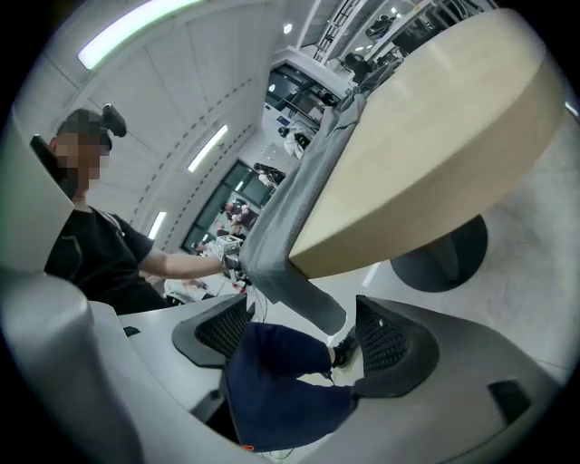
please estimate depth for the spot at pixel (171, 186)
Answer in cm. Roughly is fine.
approximately 236 centimeters
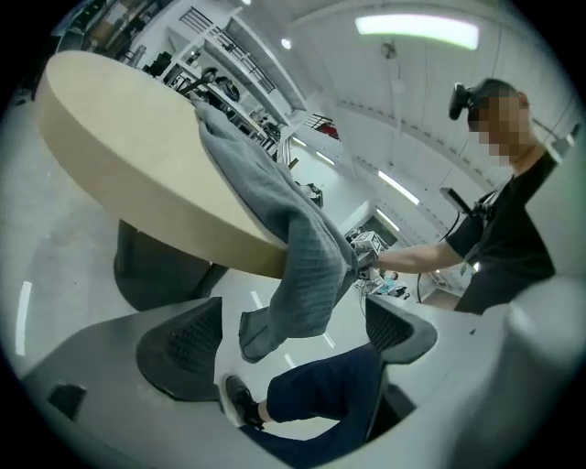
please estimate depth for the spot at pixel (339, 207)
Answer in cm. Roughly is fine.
approximately 521 centimeters
